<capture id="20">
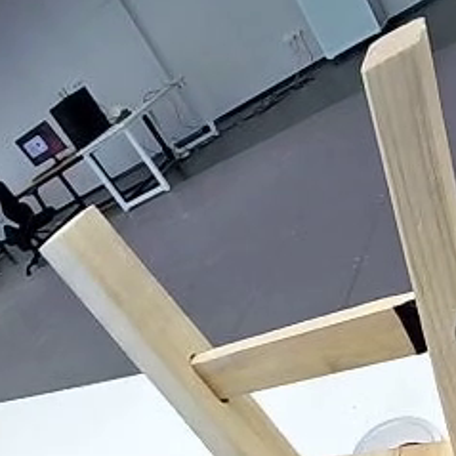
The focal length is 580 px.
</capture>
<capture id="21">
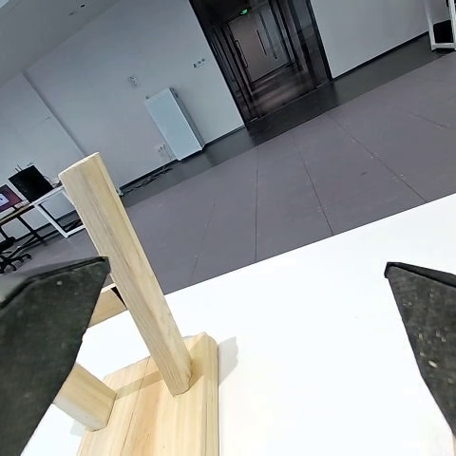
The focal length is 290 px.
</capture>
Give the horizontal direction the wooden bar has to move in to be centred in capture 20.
left
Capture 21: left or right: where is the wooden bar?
left
